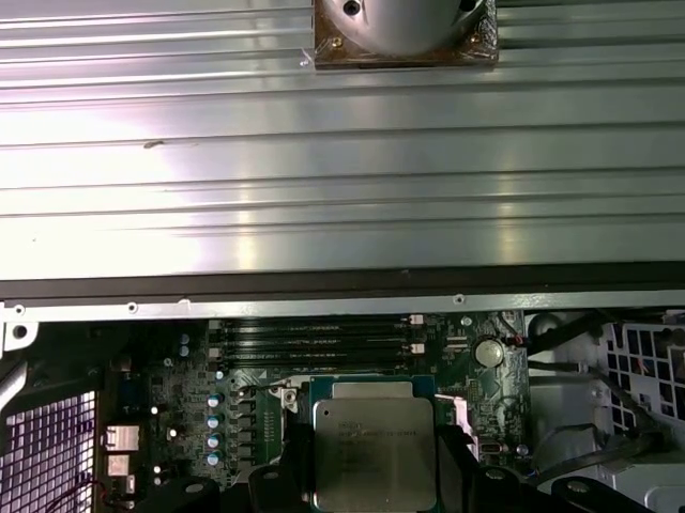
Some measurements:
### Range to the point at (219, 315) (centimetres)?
about 17.8 centimetres

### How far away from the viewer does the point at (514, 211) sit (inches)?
about 14.0 inches

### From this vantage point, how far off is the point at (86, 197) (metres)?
about 0.372 metres

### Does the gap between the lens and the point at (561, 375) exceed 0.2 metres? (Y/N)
Y

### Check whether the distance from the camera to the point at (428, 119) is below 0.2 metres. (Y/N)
N

